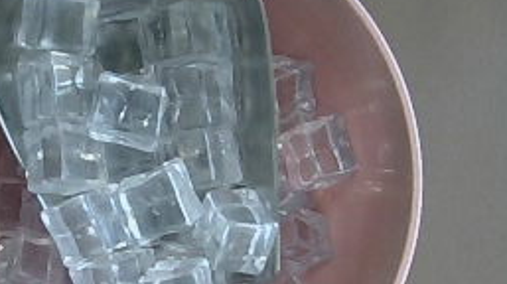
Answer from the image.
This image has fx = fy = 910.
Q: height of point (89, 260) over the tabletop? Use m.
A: 0.084
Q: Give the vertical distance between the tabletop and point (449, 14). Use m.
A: 0.000
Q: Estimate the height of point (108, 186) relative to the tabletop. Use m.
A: 0.089
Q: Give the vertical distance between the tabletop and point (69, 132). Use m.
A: 0.089
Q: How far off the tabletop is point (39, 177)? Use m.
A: 0.088
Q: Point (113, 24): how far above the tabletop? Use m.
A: 0.086
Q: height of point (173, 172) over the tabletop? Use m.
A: 0.094
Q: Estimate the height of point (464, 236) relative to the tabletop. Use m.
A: 0.000
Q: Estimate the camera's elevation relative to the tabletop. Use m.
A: 0.403
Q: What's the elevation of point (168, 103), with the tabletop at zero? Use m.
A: 0.087
